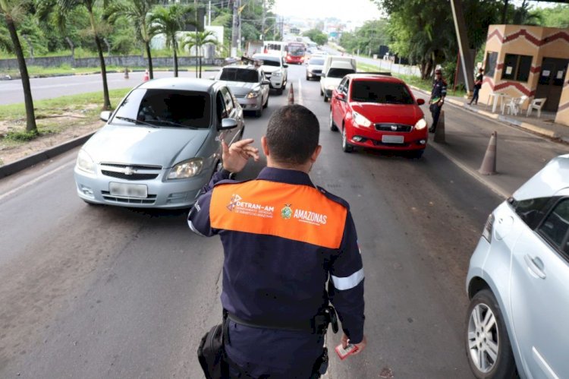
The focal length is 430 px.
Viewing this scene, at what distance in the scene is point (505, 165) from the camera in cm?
1000

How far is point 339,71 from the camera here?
20.4 meters

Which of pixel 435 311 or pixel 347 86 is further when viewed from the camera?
pixel 347 86

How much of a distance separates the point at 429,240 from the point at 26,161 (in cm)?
740

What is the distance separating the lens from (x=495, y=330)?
3039 mm

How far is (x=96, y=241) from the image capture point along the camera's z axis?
5.22 meters

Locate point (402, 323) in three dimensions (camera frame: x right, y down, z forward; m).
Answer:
(1.05, 1.20, 3.87)

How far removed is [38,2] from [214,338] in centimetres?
1334

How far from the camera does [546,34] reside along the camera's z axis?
2011cm

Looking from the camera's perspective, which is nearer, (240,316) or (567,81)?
(240,316)

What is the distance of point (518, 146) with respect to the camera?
12.6m

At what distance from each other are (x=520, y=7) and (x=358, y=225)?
38.0 meters

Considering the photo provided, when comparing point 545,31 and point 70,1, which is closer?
point 70,1

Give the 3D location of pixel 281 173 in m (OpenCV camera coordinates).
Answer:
(-0.01, -0.07, 1.84)

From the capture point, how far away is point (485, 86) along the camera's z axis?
23.2 metres

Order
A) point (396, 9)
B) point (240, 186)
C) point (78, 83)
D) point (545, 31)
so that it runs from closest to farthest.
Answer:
1. point (240, 186)
2. point (545, 31)
3. point (78, 83)
4. point (396, 9)

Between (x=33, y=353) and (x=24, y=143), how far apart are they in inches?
305

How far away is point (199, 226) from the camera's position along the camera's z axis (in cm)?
194

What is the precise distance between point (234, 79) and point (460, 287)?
42.0 ft

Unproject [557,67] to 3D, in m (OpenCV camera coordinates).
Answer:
(12.90, -5.72, 20.47)

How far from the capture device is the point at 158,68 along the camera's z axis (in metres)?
43.9

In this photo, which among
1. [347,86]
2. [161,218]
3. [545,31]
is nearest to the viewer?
[161,218]

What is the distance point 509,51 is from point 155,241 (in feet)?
70.5
